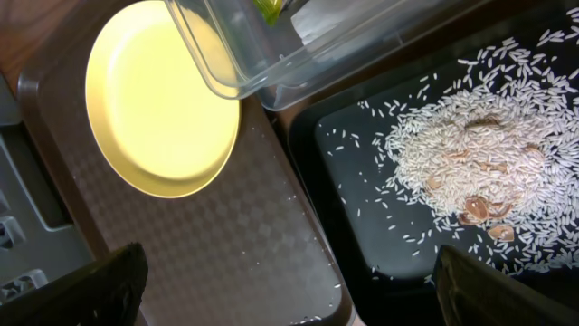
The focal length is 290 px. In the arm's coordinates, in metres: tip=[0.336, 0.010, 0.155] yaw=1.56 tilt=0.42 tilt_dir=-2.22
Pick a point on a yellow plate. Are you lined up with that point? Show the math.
Yellow plate: pixel (166, 125)
Where the gripper would land: (354, 170)
Gap right in the picture ~ -0.193 m
Gap up in the picture ~ 0.034 m
Picture right, in the arm's axes = (cos(yaw), sin(yaw)) = (cos(1.56), sin(1.56)) = (0.011, 1.000)
Picture up, in the arm's axes = (-sin(yaw), cos(yaw)) = (-1.000, 0.011)
Move = gap right * picture right + gap up * picture up = -0.193 * (0.011, 1.000) + 0.034 * (-1.000, 0.011) = (-0.036, -0.193) m
Goal = tip + move = (0.336, 0.010) + (-0.036, -0.193) = (0.300, -0.183) m
Distance to move = sqrt((-0.036)**2 + (-0.193)**2) = 0.196 m
Lined up (within 0.02 m)? 0.196 >= 0.02, so no
